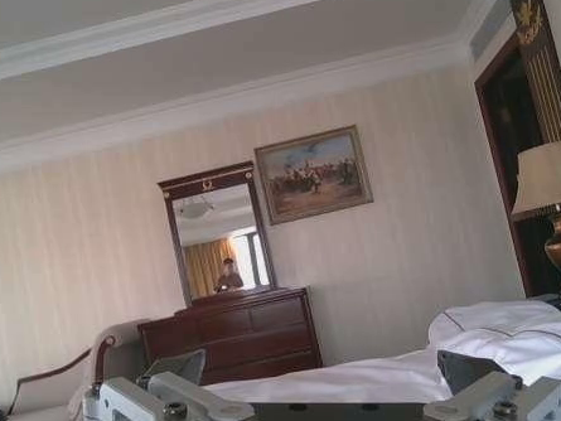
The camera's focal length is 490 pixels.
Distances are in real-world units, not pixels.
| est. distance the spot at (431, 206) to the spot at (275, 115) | 1.4 m |
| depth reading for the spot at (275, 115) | 3.8 m |
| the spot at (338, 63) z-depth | 3.8 m |
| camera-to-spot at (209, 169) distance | 3.8 m |
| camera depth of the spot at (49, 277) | 3.8 m |
